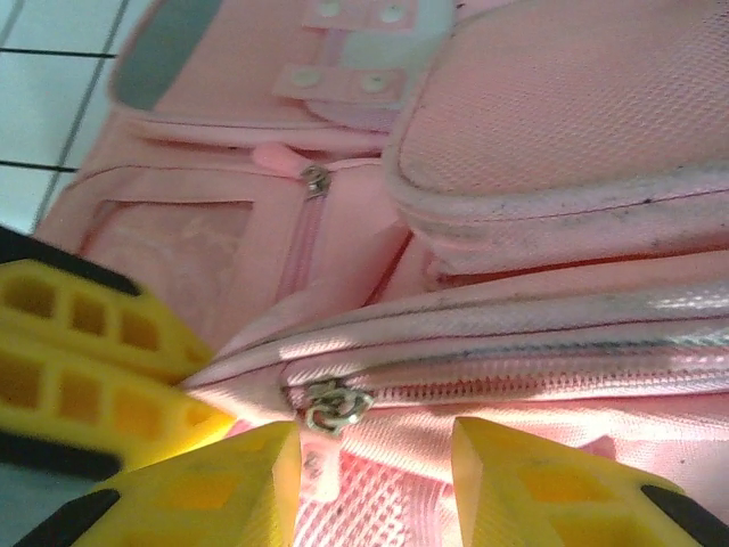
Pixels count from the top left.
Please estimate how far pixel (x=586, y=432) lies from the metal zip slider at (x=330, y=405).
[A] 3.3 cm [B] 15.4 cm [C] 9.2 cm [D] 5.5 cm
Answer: D
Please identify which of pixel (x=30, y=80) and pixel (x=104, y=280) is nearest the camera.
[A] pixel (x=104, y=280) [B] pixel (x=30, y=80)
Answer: A
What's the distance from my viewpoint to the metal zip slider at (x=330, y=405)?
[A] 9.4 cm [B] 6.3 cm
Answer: A
